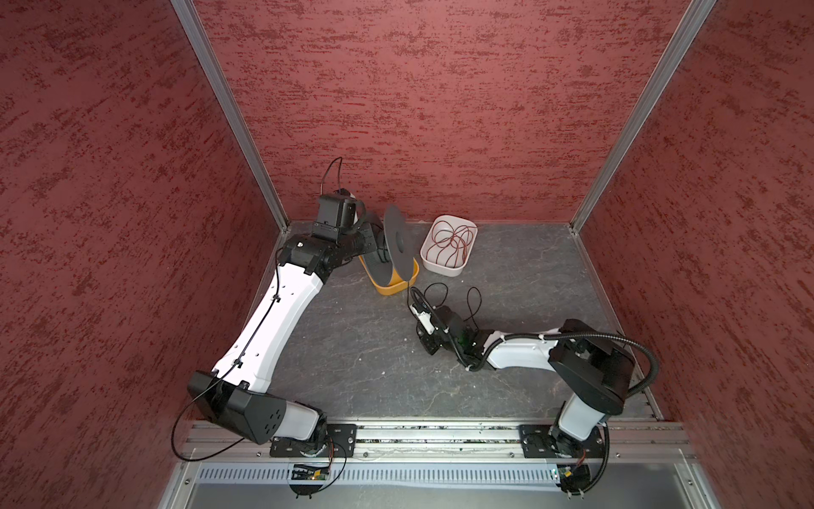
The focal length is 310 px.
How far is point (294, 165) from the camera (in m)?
1.068
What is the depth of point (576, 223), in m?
1.240
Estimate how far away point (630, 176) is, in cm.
96.7
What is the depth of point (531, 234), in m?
1.211
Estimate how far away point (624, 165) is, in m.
0.998
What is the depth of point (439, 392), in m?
0.837
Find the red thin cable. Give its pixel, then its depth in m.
(451, 241), 1.175 m
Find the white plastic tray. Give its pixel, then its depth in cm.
(449, 240), 117.9 cm
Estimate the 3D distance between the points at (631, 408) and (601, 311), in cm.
29.3
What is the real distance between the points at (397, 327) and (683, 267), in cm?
78.2
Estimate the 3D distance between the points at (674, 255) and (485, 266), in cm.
52.6
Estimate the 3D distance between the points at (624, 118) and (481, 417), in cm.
96.7
